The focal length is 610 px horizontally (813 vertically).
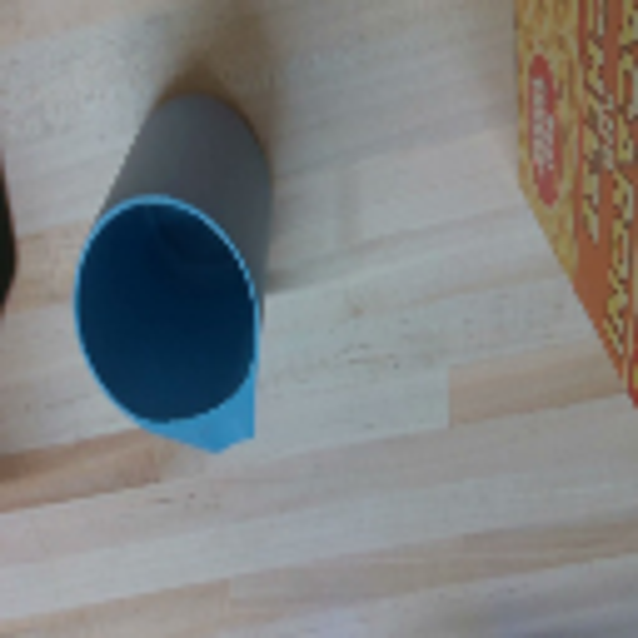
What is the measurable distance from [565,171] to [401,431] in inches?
7.15

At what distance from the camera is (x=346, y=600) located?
1.487 ft

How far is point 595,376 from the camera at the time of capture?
1.260 feet

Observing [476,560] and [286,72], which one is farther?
[476,560]

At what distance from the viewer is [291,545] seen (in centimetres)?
43.5

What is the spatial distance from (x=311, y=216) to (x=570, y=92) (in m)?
0.147

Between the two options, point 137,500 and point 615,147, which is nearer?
point 615,147

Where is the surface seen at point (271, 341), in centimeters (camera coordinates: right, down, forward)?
(-2.9, 1.1, 37.4)

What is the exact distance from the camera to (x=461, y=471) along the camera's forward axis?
0.411 metres

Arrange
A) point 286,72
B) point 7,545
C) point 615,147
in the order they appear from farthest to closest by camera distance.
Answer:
point 7,545 → point 286,72 → point 615,147

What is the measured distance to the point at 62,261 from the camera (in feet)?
1.148

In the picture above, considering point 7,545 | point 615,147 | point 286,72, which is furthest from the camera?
point 7,545

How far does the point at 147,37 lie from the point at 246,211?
0.303 feet

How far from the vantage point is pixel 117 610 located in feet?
1.492

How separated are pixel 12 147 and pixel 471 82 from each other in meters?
0.239

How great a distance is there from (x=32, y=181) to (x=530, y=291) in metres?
0.282

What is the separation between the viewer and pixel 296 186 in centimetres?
33.7

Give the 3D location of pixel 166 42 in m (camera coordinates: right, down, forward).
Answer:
(-0.076, -0.102, 0.307)

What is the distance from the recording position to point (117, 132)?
1.059 feet

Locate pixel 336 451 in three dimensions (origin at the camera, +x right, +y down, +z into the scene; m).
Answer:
(0.011, 0.066, 0.405)

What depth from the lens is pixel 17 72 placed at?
0.310m

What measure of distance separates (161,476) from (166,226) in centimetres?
13.9
